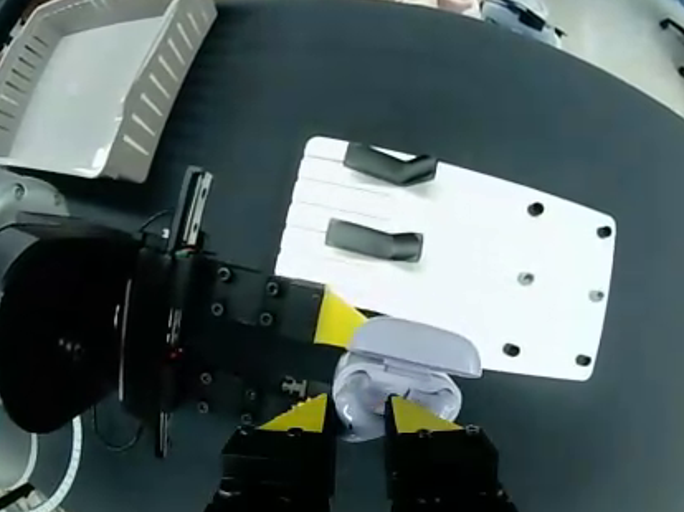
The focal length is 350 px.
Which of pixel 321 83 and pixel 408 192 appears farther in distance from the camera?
pixel 321 83

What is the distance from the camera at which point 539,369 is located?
25.5 cm

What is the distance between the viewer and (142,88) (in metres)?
0.24

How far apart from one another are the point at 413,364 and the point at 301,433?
0.152 feet

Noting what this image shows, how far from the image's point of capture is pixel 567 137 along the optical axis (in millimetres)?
278

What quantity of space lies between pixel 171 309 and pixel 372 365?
8.1 centimetres

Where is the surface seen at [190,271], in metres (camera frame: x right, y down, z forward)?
(-0.057, 0.006, 0.124)

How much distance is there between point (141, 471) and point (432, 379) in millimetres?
353

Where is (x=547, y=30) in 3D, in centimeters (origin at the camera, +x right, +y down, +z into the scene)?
(66.1, -75.5, 82.2)

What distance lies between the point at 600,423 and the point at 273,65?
48.8 centimetres

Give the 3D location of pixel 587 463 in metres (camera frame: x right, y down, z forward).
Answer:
(0.255, 0.218, 0.250)

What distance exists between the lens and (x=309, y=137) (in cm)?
29.0

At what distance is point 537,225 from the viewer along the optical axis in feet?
0.87

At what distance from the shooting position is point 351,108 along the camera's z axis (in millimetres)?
290

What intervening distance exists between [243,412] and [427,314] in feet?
0.57

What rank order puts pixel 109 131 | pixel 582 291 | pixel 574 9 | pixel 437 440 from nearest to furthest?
pixel 437 440
pixel 582 291
pixel 109 131
pixel 574 9

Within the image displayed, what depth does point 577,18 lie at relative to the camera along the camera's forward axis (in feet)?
3.53

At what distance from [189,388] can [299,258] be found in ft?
0.51

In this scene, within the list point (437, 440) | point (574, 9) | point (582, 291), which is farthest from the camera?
point (574, 9)

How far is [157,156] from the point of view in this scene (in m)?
0.30

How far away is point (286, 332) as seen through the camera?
4.98 inches

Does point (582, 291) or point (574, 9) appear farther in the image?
point (574, 9)
